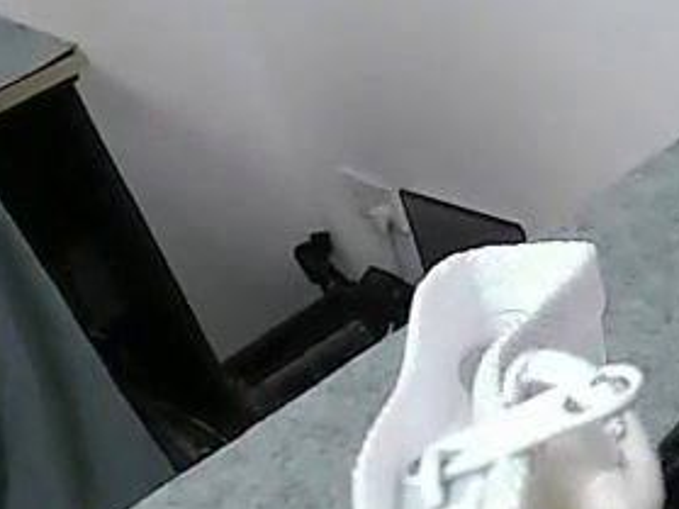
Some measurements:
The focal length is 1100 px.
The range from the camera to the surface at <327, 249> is 76.9 inches.
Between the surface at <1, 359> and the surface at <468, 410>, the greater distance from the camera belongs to the surface at <1, 359>.
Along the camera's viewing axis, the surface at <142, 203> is 73.3 inches out.
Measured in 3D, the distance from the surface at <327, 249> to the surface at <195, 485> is 53.6 inches.
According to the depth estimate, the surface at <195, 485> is 23.5 inches from the camera.
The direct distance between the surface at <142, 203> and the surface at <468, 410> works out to 69.4 inches.
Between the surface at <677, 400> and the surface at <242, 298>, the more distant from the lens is the surface at <242, 298>.
